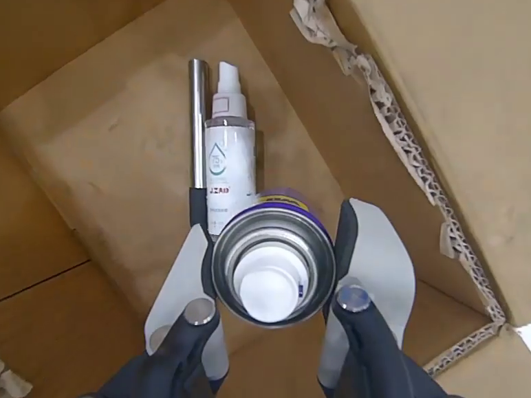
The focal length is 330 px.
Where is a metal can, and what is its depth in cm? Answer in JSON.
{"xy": [273, 264], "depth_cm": 9.9}
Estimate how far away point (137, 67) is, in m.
0.277
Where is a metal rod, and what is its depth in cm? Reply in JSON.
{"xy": [200, 69], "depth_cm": 26.7}
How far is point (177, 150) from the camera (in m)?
0.287
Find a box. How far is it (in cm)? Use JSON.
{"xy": [453, 45], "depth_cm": 14.3}
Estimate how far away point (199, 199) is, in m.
0.274
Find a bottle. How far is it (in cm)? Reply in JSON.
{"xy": [230, 160], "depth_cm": 25.3}
